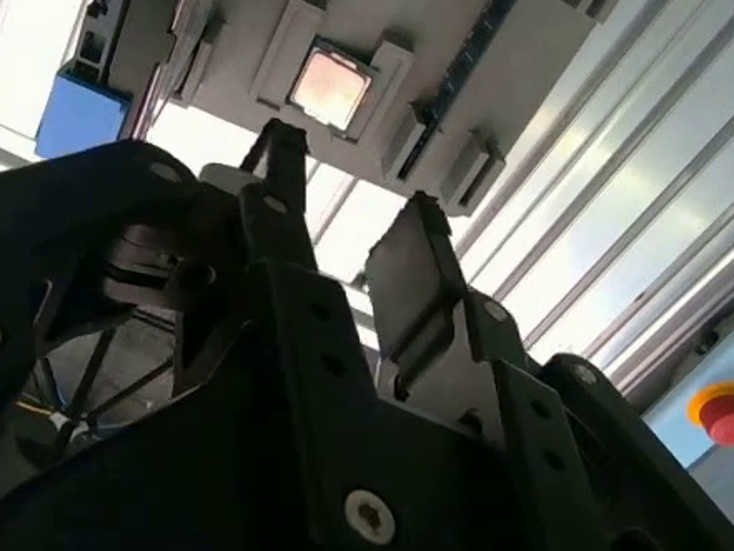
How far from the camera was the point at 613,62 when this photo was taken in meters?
0.338

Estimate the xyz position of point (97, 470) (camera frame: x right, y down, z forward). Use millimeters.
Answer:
(-26, 19, 63)

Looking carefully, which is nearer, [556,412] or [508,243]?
[556,412]

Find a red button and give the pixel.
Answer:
(726, 418)

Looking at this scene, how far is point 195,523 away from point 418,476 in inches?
1.15

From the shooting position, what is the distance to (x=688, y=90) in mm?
349

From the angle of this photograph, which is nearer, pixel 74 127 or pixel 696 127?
pixel 74 127

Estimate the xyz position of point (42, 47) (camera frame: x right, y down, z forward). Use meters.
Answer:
(-0.165, -0.116, 0.314)

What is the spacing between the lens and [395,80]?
31.8 centimetres

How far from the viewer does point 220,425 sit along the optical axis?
0.247 ft

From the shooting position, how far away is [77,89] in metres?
0.168

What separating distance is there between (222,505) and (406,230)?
9.1 centimetres

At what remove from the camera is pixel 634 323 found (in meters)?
0.438

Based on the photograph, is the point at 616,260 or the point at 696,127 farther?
the point at 616,260

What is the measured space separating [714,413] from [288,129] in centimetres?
36.3

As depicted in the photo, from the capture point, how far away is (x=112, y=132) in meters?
0.175

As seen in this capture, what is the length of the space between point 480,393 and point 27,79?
0.317 meters

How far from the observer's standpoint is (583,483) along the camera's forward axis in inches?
3.49
